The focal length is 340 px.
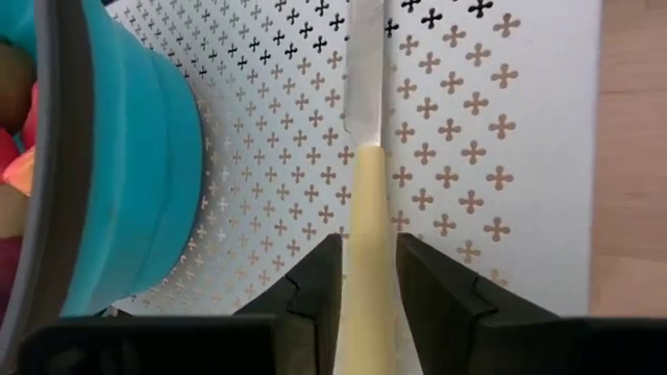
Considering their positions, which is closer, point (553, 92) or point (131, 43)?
point (553, 92)

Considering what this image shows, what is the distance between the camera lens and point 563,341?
3.8 cm

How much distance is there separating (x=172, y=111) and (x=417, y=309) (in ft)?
0.434

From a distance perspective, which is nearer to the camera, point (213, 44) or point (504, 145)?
point (504, 145)

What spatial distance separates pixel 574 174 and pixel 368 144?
2.53 inches

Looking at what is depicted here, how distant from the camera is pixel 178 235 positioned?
16.1cm

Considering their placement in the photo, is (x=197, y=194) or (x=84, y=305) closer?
(x=84, y=305)

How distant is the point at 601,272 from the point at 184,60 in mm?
274

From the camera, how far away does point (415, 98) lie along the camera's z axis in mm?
120

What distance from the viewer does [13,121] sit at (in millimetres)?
177

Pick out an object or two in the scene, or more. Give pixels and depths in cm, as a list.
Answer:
- slim knife (365, 73): 12.8 cm
- blade (365, 95): 12.7 cm

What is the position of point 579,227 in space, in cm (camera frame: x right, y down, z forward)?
(6.8, 1.1, 9.3)

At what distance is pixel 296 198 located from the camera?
5.81 inches

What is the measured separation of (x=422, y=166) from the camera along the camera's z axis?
4.65 inches

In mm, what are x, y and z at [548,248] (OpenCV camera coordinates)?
(62, 17, 97)

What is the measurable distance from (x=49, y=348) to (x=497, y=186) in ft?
0.355

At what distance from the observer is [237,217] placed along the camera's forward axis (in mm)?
166

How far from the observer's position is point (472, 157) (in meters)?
0.109
